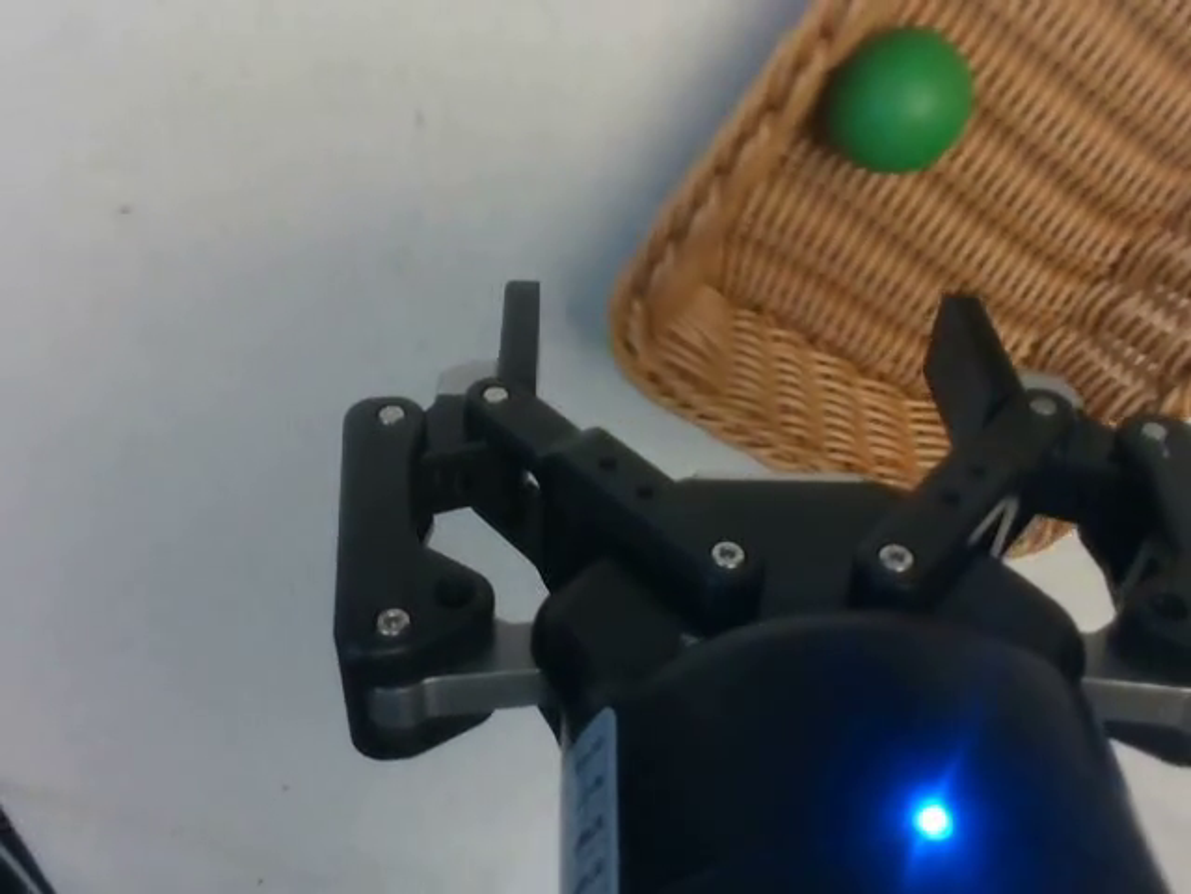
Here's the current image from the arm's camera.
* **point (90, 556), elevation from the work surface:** 0.0 cm
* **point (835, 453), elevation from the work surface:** 5.0 cm
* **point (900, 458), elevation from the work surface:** 3.8 cm
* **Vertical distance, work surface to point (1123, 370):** 2.9 cm
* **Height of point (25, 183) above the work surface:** 0.0 cm
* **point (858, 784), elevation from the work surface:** 32.1 cm
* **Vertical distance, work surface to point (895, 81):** 3.9 cm
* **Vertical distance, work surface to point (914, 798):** 32.3 cm
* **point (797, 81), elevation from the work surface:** 5.9 cm
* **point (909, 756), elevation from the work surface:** 31.9 cm
